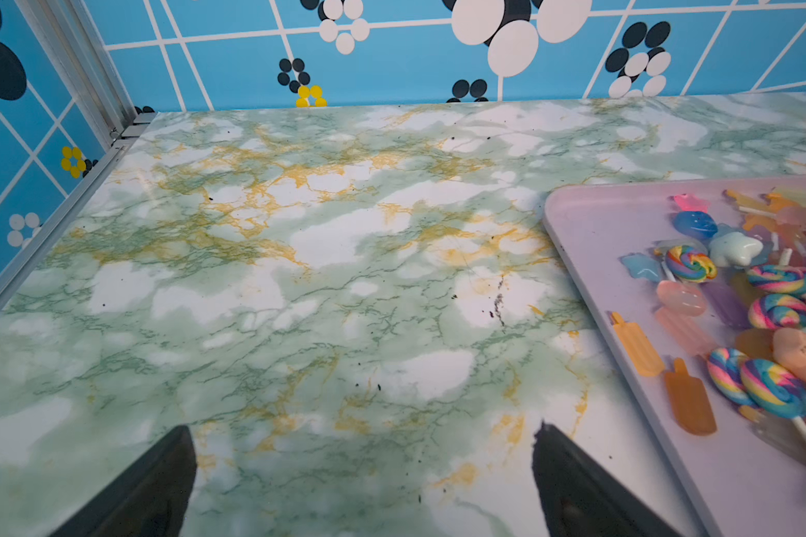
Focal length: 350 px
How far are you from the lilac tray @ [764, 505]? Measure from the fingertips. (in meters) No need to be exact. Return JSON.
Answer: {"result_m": 0.19}
